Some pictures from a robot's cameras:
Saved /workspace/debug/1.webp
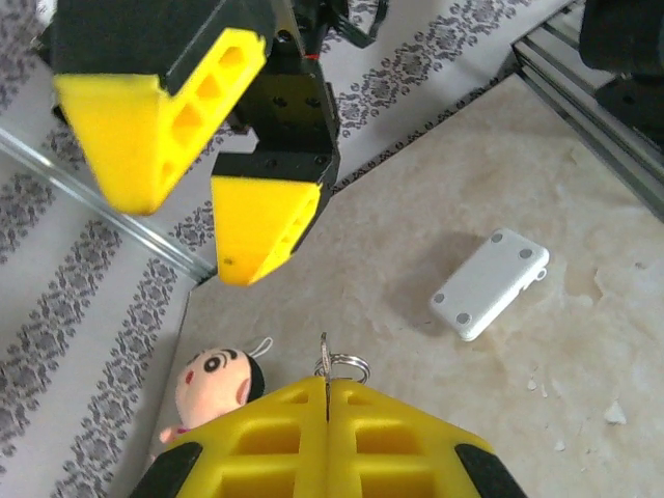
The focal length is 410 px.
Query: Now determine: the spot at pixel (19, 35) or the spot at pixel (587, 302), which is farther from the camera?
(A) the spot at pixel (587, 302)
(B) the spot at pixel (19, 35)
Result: B
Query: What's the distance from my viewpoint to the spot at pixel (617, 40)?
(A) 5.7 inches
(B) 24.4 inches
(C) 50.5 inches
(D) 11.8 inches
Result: D
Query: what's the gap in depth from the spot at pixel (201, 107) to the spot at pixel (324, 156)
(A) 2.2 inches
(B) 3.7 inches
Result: B
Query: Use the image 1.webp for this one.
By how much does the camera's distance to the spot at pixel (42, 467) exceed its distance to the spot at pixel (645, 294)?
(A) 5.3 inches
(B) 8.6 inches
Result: B
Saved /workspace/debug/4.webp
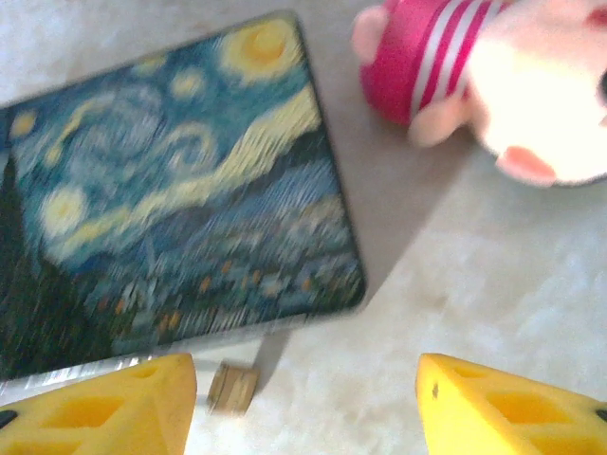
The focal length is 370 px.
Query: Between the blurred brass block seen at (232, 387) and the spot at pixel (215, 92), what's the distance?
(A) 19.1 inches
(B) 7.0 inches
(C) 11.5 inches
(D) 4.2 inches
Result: B
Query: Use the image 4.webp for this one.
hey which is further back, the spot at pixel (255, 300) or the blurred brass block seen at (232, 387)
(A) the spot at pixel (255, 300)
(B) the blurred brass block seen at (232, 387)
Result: B
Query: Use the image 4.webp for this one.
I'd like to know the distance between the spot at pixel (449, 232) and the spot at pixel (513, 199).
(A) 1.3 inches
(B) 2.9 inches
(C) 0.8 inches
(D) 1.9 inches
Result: D
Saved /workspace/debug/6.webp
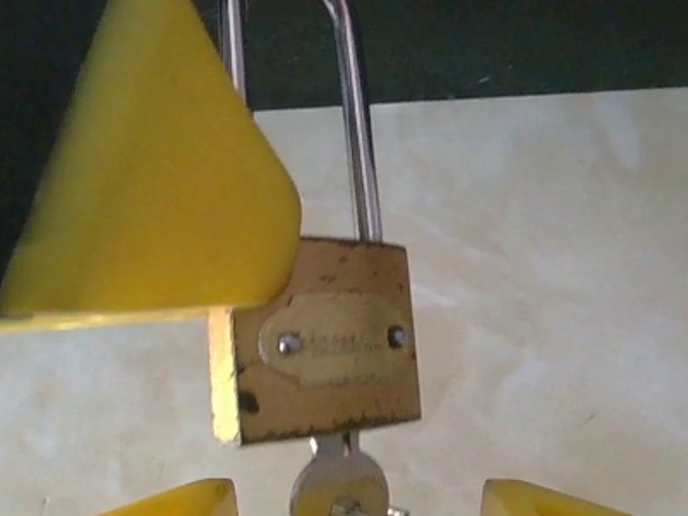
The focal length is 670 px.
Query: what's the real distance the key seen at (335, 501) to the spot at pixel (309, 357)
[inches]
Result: 0.7 inches
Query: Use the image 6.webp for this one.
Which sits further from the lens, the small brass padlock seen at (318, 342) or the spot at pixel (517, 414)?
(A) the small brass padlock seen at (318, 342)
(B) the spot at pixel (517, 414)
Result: B
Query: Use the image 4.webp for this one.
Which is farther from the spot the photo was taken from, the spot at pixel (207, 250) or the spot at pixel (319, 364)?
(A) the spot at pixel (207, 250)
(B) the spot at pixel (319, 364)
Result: B
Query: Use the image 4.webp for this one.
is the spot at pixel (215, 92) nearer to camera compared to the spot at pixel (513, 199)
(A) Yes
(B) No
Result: A
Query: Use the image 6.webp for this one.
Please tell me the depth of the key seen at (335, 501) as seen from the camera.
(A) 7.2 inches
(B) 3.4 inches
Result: B
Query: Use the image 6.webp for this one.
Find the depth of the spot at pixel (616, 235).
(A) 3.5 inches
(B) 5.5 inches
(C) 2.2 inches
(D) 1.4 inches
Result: B
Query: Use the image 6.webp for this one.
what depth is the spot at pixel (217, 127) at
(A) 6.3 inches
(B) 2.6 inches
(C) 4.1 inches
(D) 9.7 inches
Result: B
